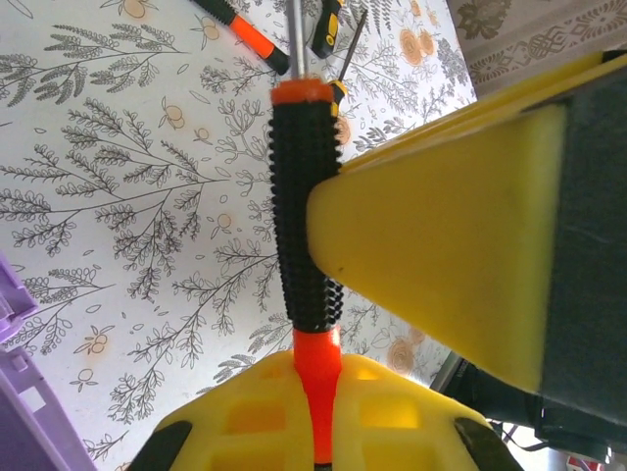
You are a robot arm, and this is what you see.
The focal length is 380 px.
Looking through the camera, the screwdriver near <304, 216> is about seven centimetres away.
Seen from the camera, of the point at <604, 23> and the point at <140, 158> the further one is the point at <604, 23>.
Measured from the camera, the point at <64, 419> is eleven centimetres away.
Seen from the camera, the point at <170, 396> lies at a depth of twenty centimetres.
Measured from the camera, the closer of the point at <5, 111> and the point at <356, 277> is the point at <356, 277>.
The point at <245, 421> appears at a camera distance of seven centimetres.
As the crow flies, the screwdriver near <304, 216> to the point at <170, 396> is eighteen centimetres.
